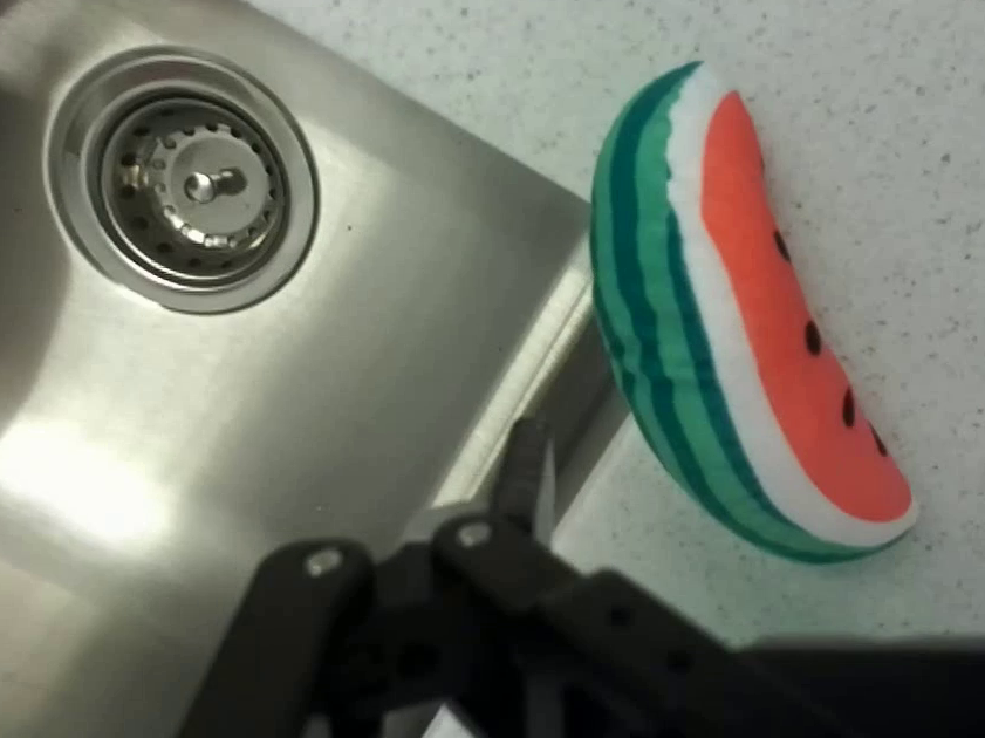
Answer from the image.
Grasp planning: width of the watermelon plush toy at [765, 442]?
4.8 cm
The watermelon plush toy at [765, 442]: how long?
11.9 cm
